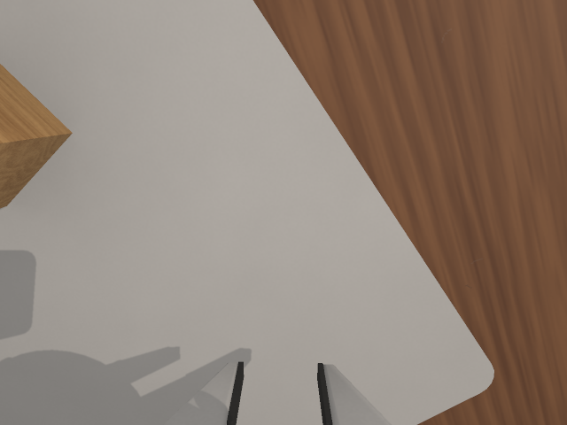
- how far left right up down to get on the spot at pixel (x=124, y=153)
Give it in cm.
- 4.5 cm to the left, 5.4 cm up
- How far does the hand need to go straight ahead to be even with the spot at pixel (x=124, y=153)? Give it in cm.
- Around 2.4 cm
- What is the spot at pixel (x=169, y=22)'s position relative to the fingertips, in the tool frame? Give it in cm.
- 2.9 cm to the left, 8.8 cm up, 2.2 cm forward
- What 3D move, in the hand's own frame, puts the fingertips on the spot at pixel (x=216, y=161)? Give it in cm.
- 1.9 cm to the left, 5.1 cm up, 2.4 cm forward
